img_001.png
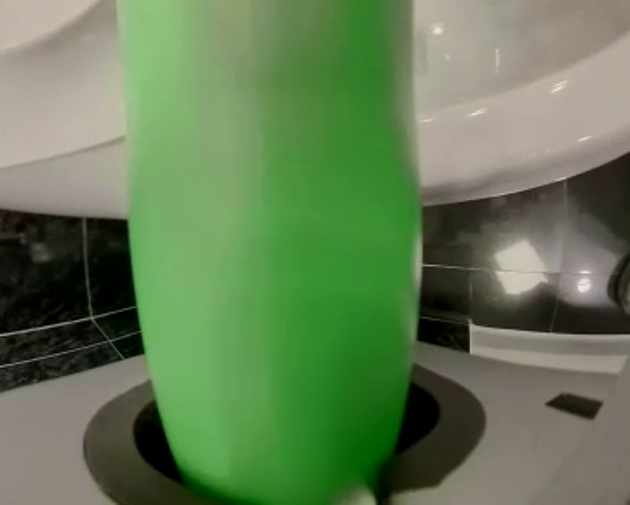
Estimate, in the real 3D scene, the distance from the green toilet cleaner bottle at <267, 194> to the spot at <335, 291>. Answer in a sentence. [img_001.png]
The real-world distance between the green toilet cleaner bottle at <267, 194> and the spot at <335, 291> is approximately 0.8 inches.
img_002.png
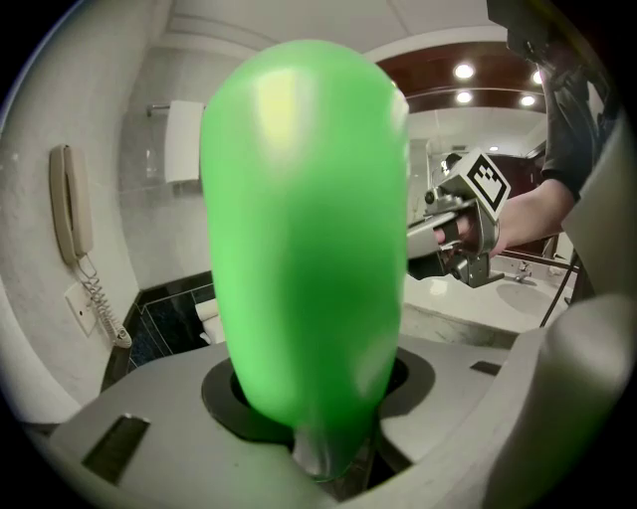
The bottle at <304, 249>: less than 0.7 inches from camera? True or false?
false
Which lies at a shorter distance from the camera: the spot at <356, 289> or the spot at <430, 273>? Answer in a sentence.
Of the spot at <430, 273> and the spot at <356, 289>, the one nearer the lens is the spot at <356, 289>.
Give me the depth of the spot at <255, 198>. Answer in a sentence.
As far as I can tell, the spot at <255, 198> is 1.4 inches from the camera.
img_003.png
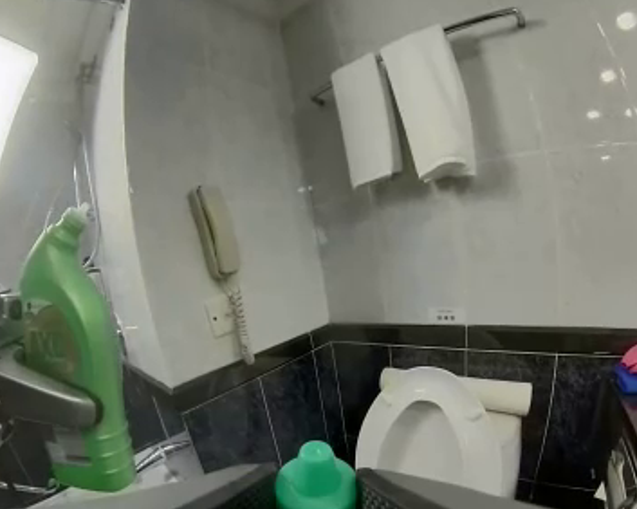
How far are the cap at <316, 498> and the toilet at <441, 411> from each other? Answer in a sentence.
A string stretched from the cap at <316, 498> to the toilet at <441, 411> would measure 21.3 inches.
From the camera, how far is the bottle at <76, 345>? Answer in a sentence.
As far as I can tell, the bottle at <76, 345> is 5.8 inches from the camera.
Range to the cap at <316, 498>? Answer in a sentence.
The camera is separated from the cap at <316, 498> by 2.9 inches.
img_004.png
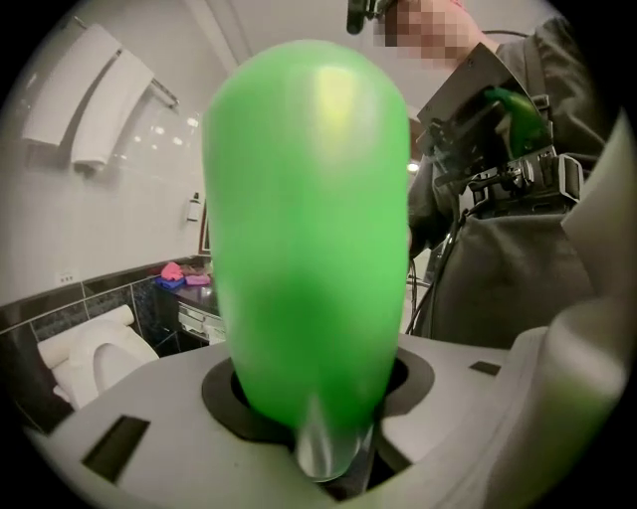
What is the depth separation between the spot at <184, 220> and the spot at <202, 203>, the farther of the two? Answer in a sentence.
Along the optical axis, the spot at <202, 203> is offset behind the spot at <184, 220> by 4.8 inches.
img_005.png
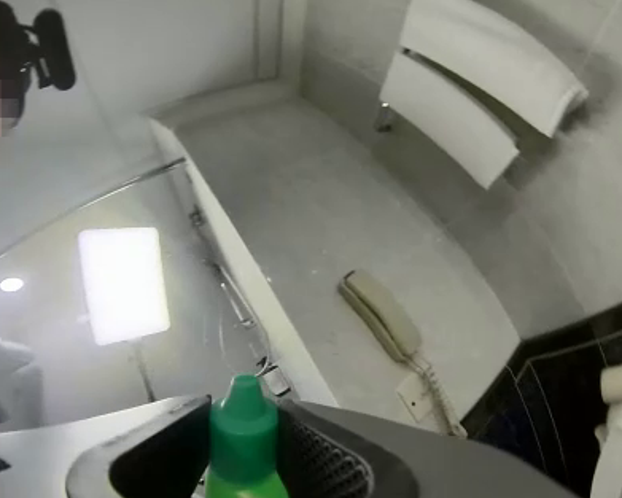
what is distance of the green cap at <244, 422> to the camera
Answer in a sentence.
From the lens, the green cap at <244, 422> is about 2.9 inches away.
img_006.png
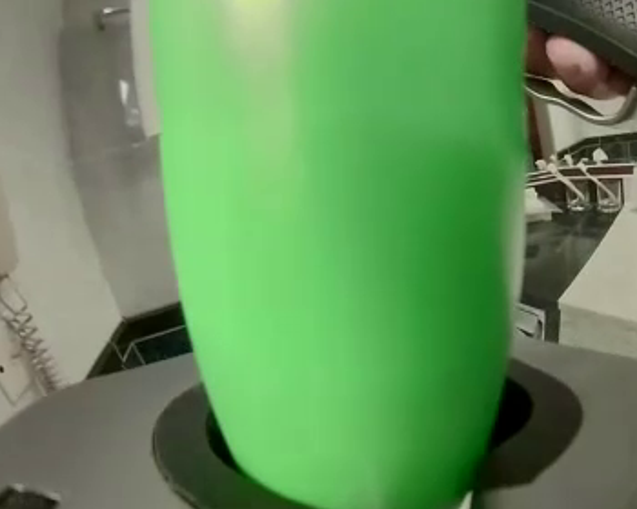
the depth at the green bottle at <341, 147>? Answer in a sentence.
The green bottle at <341, 147> is at a depth of 1.3 inches.
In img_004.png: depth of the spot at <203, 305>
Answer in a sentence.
Looking through the camera, the spot at <203, 305> is about 20.5 inches away.
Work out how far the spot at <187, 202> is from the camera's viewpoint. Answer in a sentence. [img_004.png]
The spot at <187, 202> lies at roughly 26.5 inches from the camera.
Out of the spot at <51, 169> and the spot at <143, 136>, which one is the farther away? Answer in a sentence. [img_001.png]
Between the spot at <51, 169> and the spot at <143, 136>, the object deeper in the scene is the spot at <51, 169>.
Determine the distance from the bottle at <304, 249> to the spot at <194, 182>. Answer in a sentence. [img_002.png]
The straight-line distance between the bottle at <304, 249> and the spot at <194, 182> is 29.9 inches.
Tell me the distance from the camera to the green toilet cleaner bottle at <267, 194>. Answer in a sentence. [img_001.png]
The range from the camera to the green toilet cleaner bottle at <267, 194> is 1.6 inches.
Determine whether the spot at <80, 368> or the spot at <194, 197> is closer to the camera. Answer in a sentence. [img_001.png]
Of the two, the spot at <80, 368> and the spot at <194, 197>, the one nearest the camera is the spot at <194, 197>.
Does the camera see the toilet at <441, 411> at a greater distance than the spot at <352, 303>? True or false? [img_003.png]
false
